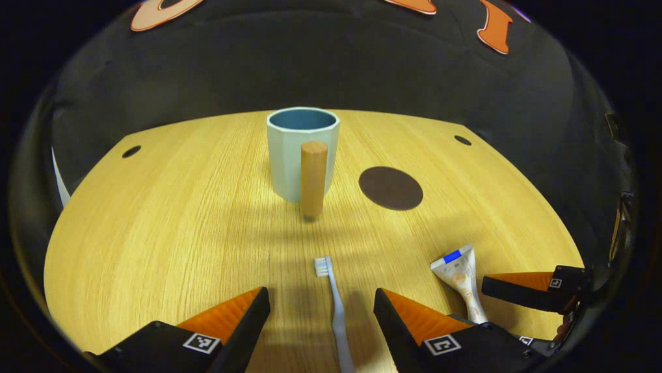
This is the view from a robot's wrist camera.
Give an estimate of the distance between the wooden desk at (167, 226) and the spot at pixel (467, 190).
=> 41.1 cm
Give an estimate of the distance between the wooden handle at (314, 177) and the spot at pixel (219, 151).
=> 22.2 cm
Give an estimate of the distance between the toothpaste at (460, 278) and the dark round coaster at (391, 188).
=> 14.8 cm
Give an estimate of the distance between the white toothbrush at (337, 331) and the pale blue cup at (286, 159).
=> 17.0 cm
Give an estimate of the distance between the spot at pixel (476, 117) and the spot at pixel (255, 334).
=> 70.2 cm
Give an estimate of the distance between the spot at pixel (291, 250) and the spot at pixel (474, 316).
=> 18.3 cm
